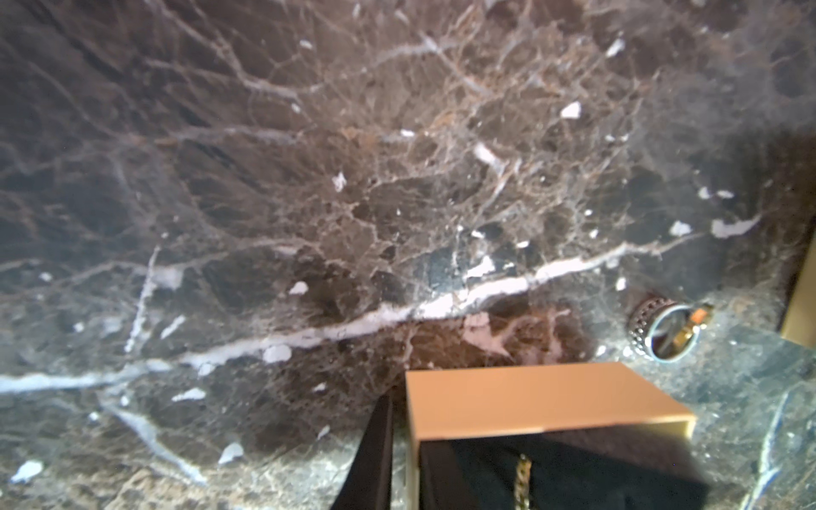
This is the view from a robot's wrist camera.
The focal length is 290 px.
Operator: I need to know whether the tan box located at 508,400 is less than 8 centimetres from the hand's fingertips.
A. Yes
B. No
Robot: A. Yes
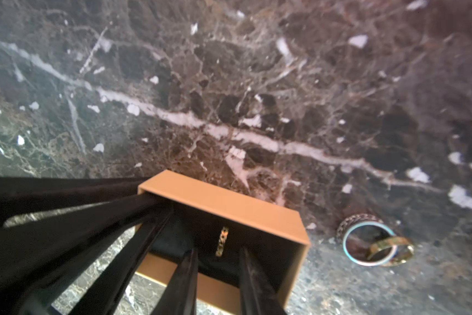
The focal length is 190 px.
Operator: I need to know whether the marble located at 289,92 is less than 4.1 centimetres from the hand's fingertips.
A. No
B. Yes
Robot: A. No
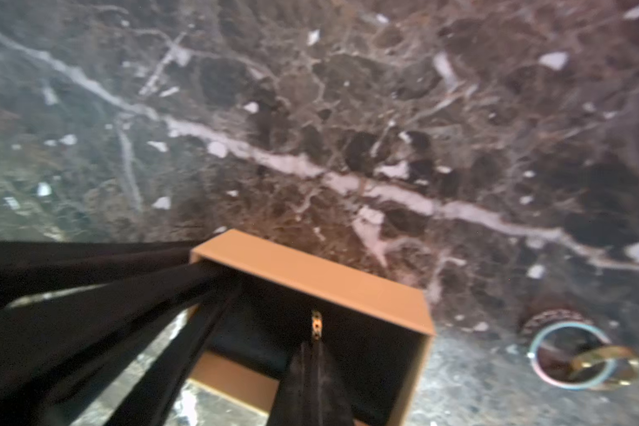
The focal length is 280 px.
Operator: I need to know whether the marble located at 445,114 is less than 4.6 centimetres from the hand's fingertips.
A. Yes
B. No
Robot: B. No
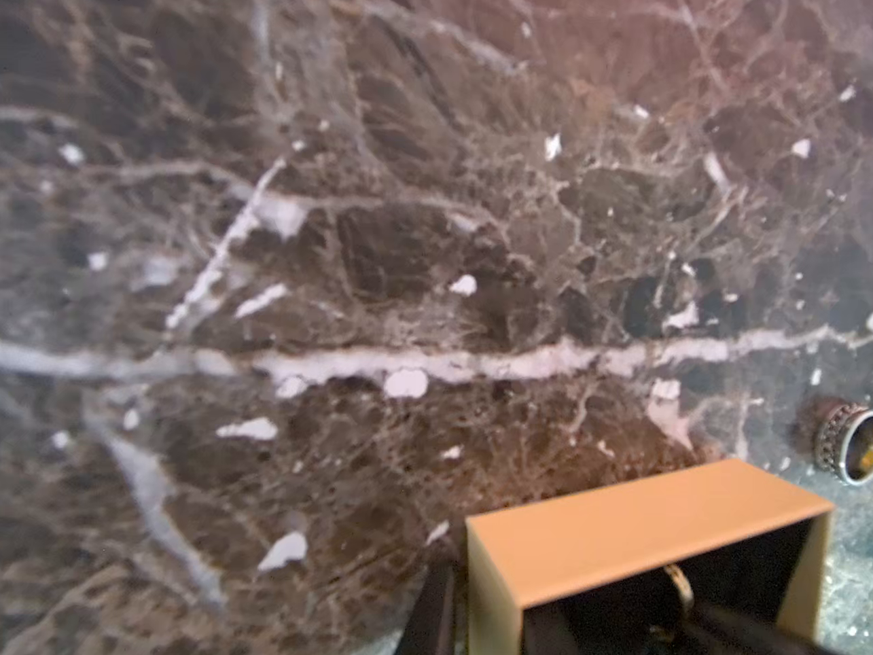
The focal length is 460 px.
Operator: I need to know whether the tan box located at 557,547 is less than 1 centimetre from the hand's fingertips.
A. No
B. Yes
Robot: A. No
